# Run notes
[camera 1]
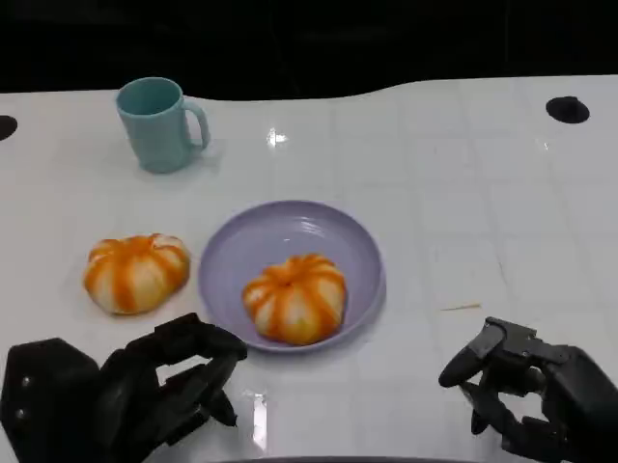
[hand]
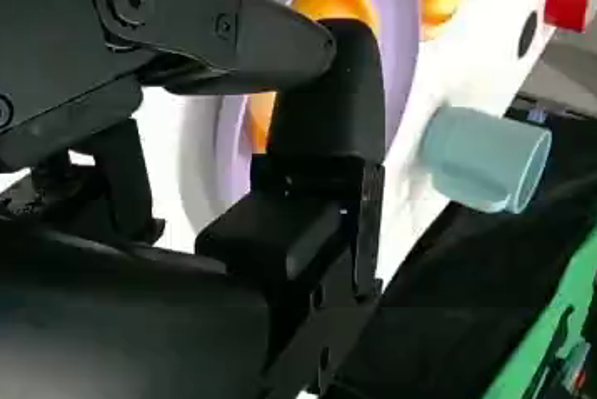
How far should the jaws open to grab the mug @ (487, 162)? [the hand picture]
approx. 11.2 centimeters

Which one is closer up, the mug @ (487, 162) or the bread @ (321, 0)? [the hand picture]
the bread

